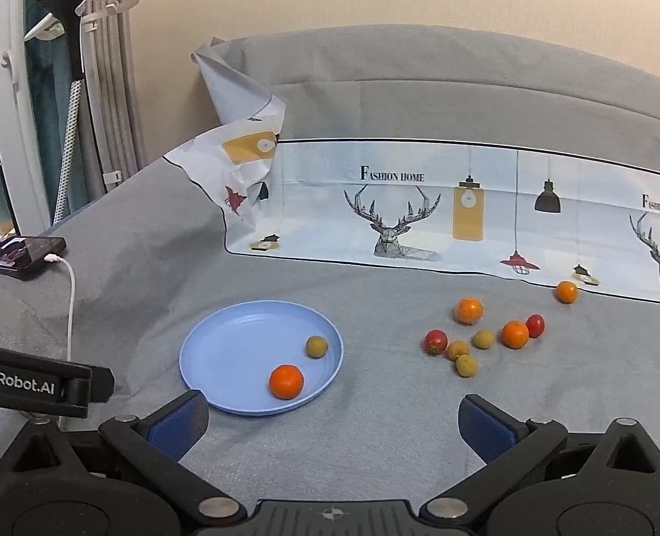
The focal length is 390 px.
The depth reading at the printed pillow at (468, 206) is 28.2 in.
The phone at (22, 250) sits 14.4 in from the camera.
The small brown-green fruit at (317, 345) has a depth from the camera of 17.8 in.
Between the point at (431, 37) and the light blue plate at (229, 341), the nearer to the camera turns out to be the light blue plate at (229, 341).
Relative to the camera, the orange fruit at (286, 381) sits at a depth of 15.5 in.
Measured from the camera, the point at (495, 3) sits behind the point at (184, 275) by 3.6 in.
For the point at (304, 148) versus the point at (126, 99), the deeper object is the point at (126, 99).
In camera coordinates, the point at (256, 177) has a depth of 30.0 in.
